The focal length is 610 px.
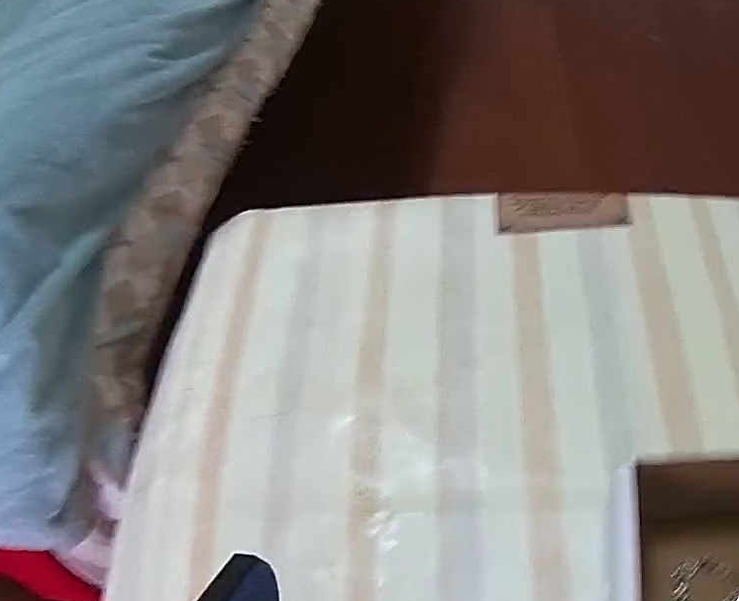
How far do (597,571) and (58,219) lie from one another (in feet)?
1.13

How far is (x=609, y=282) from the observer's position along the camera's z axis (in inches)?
11.67

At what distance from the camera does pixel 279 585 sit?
25.1 centimetres

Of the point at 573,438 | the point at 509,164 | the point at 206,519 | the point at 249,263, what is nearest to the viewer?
the point at 573,438

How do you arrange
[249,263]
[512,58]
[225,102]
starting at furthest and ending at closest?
[512,58], [225,102], [249,263]

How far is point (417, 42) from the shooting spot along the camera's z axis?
135.5 cm

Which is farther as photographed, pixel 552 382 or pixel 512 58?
pixel 512 58

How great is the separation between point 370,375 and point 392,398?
18 mm

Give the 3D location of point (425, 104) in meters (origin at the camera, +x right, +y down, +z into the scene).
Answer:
(0.098, -0.396, 1.186)

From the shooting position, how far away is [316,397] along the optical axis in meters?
0.30

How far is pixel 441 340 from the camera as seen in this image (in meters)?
0.30

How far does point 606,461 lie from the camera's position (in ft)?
0.80

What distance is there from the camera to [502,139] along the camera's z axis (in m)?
1.07

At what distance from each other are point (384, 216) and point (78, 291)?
0.644ft

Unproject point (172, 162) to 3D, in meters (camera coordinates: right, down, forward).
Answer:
(-0.165, -0.114, 0.475)

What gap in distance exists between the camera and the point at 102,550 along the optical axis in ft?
1.23

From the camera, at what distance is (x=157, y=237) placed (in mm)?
456

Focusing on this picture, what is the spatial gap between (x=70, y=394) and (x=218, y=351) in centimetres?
9.9

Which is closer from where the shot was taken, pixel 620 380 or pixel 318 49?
pixel 620 380

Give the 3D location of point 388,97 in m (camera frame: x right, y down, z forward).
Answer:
(0.024, -0.423, 1.229)

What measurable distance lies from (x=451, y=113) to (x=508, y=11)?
0.45 m

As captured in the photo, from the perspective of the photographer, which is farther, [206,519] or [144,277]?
[144,277]

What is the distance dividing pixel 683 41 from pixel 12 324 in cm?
137.6
